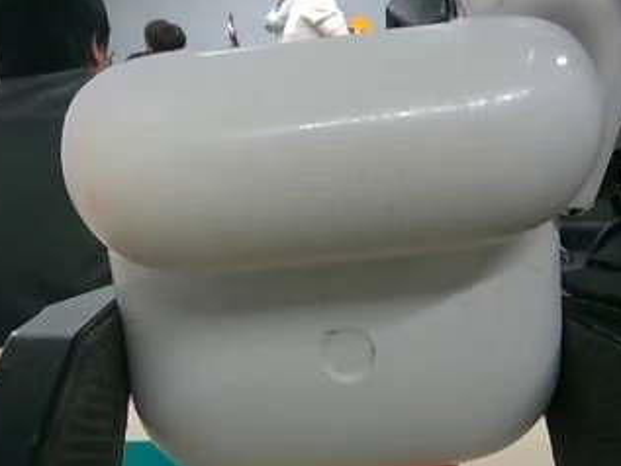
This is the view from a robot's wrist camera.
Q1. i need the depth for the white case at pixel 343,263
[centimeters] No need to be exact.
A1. 8 cm.

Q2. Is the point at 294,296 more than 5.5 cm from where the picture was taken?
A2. Yep.

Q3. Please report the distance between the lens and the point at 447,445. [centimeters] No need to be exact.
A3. 9 cm.

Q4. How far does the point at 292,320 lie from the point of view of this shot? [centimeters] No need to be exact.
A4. 8 cm.

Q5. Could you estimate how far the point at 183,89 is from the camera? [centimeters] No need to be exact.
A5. 8 cm.

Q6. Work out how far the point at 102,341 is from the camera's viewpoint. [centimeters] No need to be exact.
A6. 8 cm.

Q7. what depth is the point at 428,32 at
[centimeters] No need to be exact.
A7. 8 cm.

